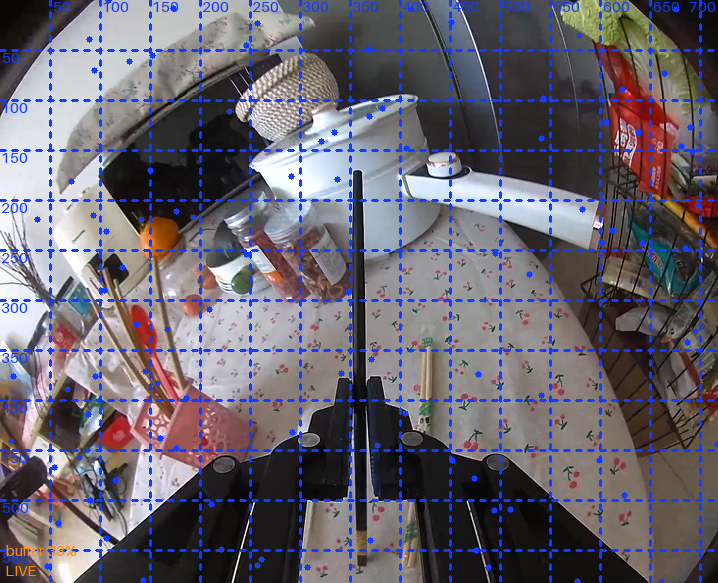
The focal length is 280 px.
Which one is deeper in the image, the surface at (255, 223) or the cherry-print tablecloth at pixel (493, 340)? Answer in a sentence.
Given the cherry-print tablecloth at pixel (493, 340) and the surface at (255, 223), the farther one from the lens is the surface at (255, 223).
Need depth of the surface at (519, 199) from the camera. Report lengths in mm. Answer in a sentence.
The surface at (519, 199) lies at roughly 186 mm from the camera.
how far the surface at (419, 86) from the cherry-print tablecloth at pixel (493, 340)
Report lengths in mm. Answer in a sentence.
Measured point to point, the surface at (419, 86) and the cherry-print tablecloth at pixel (493, 340) are 490 mm apart.
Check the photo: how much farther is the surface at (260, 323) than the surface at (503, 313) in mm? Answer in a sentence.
Taking the surface at (503, 313) as the reference, the surface at (260, 323) is farther away by 124 mm.
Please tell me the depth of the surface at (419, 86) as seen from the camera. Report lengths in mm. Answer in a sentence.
Relative to the camera, the surface at (419, 86) sits at a depth of 387 mm.
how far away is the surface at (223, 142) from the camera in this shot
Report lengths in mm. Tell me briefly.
The surface at (223, 142) sits 424 mm from the camera.
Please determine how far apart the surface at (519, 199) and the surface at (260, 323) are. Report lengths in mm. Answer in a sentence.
The surface at (260, 323) lies at a distance from the surface at (519, 199) of about 341 mm.
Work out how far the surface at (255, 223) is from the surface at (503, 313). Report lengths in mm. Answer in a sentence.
Measured point to point, the surface at (255, 223) and the surface at (503, 313) are 277 mm apart.
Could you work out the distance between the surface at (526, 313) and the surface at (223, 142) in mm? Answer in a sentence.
The straight-line distance between the surface at (526, 313) and the surface at (223, 142) is 588 mm.
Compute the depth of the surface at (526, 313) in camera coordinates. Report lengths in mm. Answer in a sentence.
The z-distance from the camera to the surface at (526, 313) is 230 mm.
